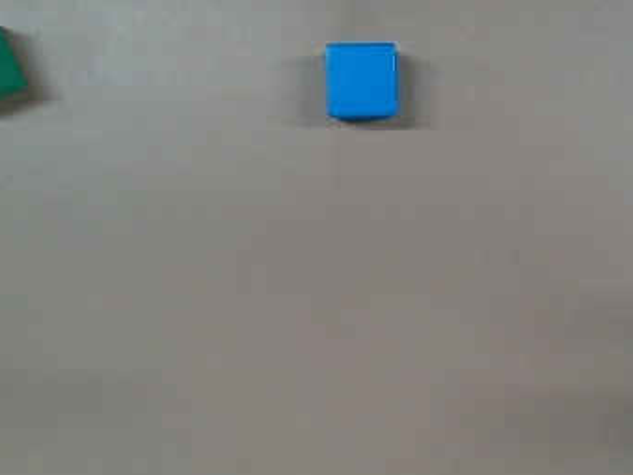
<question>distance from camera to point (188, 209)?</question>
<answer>59.3 centimeters</answer>
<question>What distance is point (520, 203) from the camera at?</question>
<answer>56.0 centimeters</answer>
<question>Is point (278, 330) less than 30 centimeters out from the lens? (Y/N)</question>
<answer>N</answer>
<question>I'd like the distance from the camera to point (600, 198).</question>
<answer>55.1 centimeters</answer>
